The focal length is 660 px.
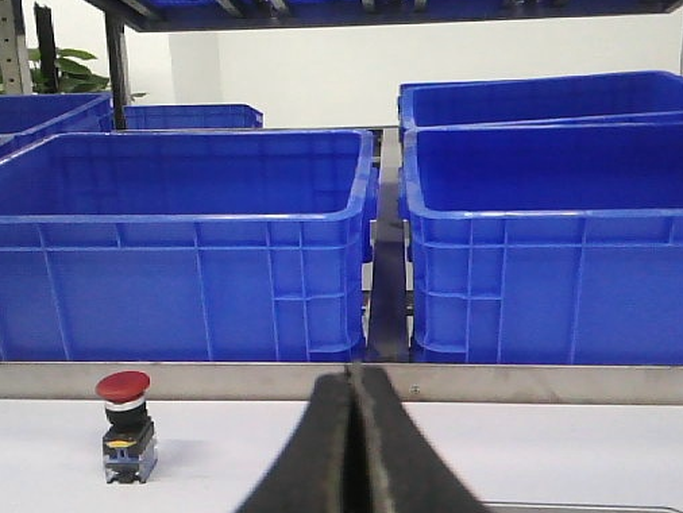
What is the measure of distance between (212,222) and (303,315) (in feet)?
0.382

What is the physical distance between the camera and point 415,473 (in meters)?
0.081

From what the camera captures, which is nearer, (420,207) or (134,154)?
(420,207)

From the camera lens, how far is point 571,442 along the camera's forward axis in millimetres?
536

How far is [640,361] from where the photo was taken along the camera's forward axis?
1.931ft

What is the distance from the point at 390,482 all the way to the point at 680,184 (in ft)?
2.773

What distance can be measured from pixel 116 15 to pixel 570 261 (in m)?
2.010

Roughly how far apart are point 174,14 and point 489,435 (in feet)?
6.863

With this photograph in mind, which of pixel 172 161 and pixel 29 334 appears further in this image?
pixel 172 161

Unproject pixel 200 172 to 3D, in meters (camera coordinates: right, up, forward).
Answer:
(-0.184, 0.110, 0.865)

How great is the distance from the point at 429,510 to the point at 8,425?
615 millimetres

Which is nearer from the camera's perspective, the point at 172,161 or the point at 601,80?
the point at 172,161

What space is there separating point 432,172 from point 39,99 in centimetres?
75.0

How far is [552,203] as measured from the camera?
0.840 metres

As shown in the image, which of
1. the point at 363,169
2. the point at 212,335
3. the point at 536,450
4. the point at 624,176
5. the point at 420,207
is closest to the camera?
the point at 536,450

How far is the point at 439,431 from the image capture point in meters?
0.558

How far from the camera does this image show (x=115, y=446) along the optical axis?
48.9cm

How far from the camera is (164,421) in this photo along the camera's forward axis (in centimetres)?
59.0

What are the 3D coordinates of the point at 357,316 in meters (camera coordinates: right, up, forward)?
(0.014, -0.056, 0.618)

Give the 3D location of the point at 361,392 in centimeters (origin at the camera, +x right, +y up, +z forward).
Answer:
(0.3, -2.1, 10.3)

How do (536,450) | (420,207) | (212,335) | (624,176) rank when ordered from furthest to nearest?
(624,176) > (212,335) > (420,207) > (536,450)

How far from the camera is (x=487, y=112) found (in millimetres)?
1093

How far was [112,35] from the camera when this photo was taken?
7.338 ft
